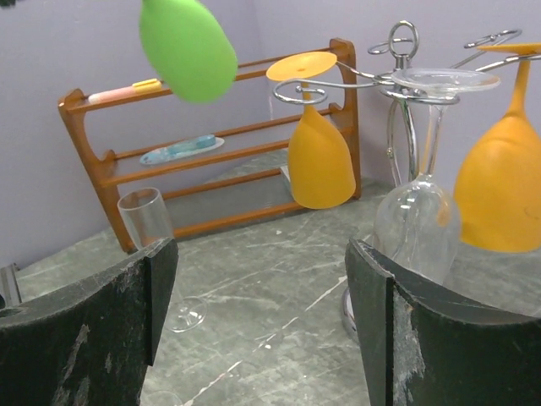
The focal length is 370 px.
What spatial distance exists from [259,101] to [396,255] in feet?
2.608

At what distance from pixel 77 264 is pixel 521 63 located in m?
0.765

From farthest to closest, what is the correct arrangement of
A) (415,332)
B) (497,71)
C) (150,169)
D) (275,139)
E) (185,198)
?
(185,198), (275,139), (150,169), (497,71), (415,332)

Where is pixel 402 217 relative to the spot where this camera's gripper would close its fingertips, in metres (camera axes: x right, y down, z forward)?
(0.109, -0.006, 0.141)

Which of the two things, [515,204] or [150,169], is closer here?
[515,204]

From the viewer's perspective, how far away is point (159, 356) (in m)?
0.506

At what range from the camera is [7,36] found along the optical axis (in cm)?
64.0

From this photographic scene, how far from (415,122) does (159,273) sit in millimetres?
289

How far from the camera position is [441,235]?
28.8 cm

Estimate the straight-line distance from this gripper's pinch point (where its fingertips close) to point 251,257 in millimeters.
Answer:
517

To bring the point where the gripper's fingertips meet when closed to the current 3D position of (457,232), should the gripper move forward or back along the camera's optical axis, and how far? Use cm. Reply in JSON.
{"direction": "forward", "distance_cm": 14.1}

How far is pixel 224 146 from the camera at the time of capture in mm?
714

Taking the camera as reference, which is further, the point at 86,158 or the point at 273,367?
the point at 86,158

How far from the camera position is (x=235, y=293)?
1.932 ft

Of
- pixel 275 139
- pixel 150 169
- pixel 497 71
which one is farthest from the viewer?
pixel 275 139

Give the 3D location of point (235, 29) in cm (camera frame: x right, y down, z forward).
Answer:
(-8.6, -42.7, 89.8)

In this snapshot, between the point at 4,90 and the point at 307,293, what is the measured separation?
0.644m

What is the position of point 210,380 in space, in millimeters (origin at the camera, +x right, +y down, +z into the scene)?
(-75, 223, 463)

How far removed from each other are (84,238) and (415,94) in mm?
789

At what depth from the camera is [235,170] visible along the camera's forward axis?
934mm

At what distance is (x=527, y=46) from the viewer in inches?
10.26

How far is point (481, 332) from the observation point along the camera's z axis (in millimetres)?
51

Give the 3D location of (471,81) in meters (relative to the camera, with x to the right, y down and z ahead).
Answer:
(0.134, -0.081, 0.240)

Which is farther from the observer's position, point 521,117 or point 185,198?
point 185,198

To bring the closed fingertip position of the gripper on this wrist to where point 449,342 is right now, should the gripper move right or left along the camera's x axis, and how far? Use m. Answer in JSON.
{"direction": "right", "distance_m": 0.034}

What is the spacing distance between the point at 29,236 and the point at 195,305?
1.430 ft

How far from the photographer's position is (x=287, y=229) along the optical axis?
2.340 feet
